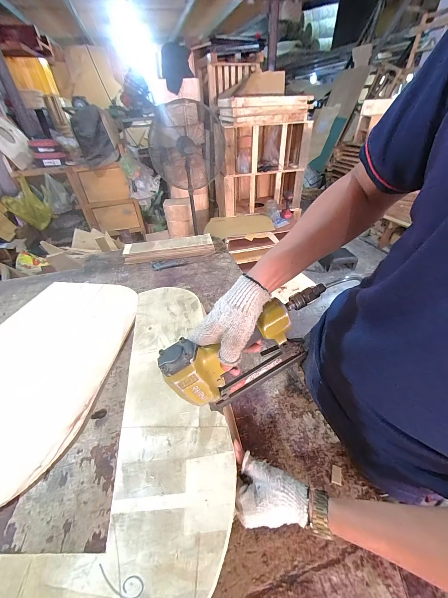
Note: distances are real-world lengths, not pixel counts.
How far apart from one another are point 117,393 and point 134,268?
0.57m

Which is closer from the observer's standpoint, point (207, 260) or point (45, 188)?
point (207, 260)

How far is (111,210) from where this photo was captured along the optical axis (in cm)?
244.7

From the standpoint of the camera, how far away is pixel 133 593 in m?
0.30

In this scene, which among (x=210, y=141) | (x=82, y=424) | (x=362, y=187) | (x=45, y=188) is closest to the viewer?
(x=362, y=187)

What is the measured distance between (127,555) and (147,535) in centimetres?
3.1

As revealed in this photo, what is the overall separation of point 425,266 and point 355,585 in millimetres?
465

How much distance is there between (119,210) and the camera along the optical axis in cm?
247.8

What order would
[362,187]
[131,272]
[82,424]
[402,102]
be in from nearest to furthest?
[402,102]
[362,187]
[82,424]
[131,272]

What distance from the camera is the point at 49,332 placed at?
78.6 centimetres

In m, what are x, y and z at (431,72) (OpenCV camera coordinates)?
(0.189, -0.206, 0.220)

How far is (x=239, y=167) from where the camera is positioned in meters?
2.11

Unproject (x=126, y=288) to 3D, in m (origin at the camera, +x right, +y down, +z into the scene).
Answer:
(-0.366, -0.040, 0.907)

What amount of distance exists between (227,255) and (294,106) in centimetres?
149.9

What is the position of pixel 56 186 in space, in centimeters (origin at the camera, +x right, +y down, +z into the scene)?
(-156.0, -104.5, 224.5)

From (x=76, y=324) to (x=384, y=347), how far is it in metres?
0.86

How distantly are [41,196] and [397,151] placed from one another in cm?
282.2

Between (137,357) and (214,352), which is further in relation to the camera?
(137,357)

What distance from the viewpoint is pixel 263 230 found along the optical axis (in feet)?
6.67

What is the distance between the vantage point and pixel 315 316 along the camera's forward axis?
175.7cm

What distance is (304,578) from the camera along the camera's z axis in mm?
358

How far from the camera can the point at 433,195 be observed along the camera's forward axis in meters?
0.22
